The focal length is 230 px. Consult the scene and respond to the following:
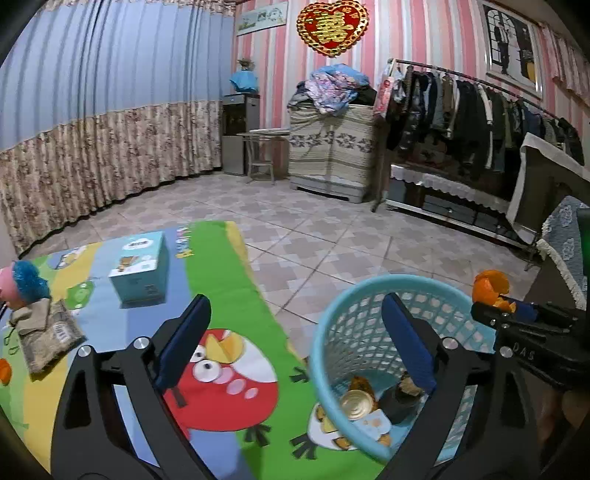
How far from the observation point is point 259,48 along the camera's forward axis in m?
2.155

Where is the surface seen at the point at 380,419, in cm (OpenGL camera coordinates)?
(14.4, -31.0, -26.9)

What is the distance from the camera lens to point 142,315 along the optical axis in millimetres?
222

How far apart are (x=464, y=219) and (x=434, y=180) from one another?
1.459ft

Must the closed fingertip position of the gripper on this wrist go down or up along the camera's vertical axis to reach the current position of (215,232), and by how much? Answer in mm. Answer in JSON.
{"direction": "up", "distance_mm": 39}

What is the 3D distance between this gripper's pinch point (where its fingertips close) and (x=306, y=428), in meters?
0.122

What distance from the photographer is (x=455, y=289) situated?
26.0 cm

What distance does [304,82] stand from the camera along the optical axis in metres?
1.845

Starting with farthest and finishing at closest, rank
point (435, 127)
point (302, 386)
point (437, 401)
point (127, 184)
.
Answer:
point (127, 184) → point (435, 127) → point (302, 386) → point (437, 401)

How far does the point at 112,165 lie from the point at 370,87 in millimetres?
2651

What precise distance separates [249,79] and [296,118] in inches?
41.79

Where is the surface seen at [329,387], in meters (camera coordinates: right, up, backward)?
(0.028, -0.126, -0.156)

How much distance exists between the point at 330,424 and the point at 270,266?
40.03 inches

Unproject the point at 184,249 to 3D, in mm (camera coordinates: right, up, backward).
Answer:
(-188, -25, -354)

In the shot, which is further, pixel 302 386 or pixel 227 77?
pixel 227 77

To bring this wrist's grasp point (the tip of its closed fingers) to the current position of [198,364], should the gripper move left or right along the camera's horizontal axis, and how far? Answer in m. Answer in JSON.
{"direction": "left", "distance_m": 0.094}

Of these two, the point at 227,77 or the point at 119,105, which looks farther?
the point at 227,77

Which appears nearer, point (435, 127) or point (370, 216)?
point (435, 127)

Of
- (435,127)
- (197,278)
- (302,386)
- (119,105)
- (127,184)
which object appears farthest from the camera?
(127,184)

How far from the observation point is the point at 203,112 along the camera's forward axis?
2.369 m

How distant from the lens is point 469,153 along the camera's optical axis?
1272mm

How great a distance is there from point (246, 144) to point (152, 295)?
8.507 ft

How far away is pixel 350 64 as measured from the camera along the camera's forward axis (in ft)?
5.990

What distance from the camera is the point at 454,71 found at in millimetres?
1331

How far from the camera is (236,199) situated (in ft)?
6.449

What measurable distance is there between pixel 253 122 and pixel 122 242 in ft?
8.436

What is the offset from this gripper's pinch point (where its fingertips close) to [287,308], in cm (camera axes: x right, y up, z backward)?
(-3.0, -26.4, -76.4)
